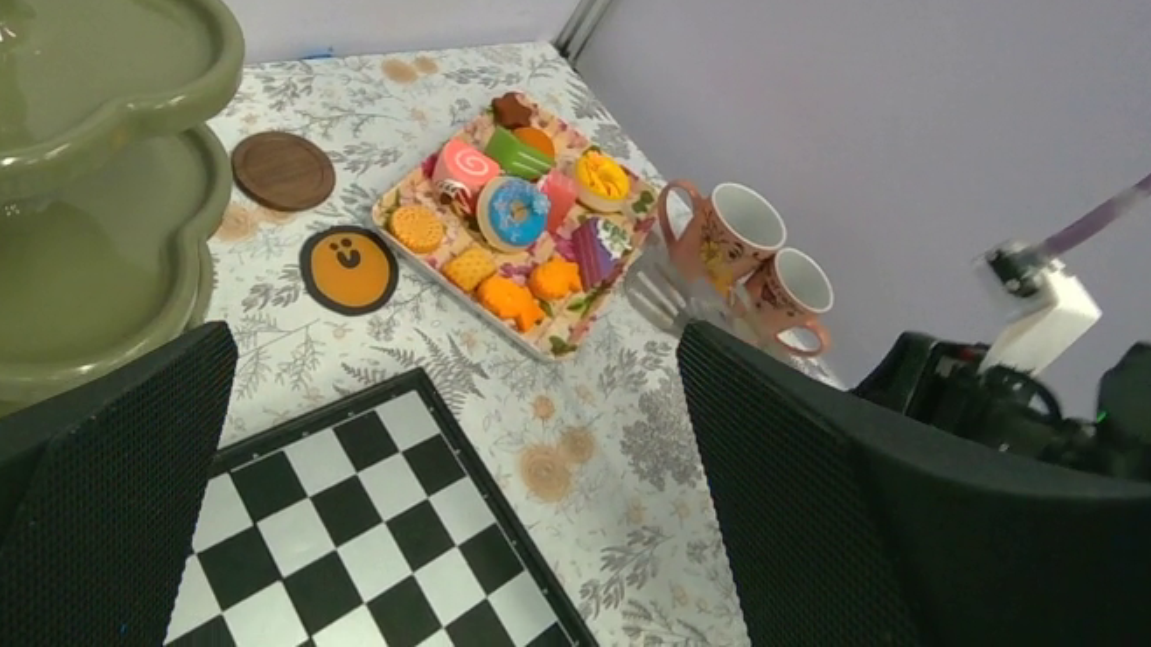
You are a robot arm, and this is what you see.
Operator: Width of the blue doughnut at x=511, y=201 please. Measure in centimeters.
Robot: Just about 6.5 centimeters.
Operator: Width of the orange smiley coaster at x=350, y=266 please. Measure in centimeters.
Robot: Just about 8.0 centimeters.
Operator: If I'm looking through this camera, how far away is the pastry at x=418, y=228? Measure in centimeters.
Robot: I'd estimate 65.7 centimeters.
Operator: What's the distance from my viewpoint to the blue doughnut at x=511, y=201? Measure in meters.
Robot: Looks like 0.676 meters.
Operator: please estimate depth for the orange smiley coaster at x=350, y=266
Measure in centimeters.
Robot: About 61.7 centimeters.
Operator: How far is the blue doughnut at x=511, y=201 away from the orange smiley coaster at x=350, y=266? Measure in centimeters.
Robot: Best guess: 15.7 centimeters.
